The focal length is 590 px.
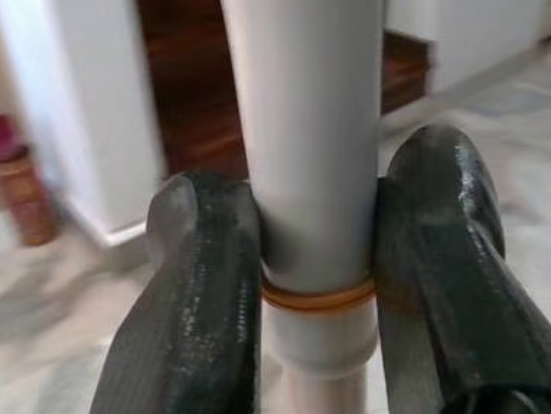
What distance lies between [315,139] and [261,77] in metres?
0.011

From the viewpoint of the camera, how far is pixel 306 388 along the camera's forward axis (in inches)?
4.62

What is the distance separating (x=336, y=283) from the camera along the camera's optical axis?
3.76 inches

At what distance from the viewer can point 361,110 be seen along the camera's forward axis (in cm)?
8.2

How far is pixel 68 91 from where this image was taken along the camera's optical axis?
41.25 inches

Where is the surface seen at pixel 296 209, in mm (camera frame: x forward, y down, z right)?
(88, 0, 3)

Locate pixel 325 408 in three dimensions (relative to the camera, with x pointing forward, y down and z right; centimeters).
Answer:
(12.1, 4.0, 1.0)

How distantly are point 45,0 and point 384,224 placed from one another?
100.6 centimetres

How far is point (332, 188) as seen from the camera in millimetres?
86

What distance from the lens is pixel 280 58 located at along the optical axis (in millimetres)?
74

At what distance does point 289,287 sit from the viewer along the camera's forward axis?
9.6 centimetres

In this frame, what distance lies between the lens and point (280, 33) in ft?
0.235

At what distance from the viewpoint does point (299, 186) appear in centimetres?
8.6

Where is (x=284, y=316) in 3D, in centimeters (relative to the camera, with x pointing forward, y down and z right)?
(10.0, 1.8, 0.2)
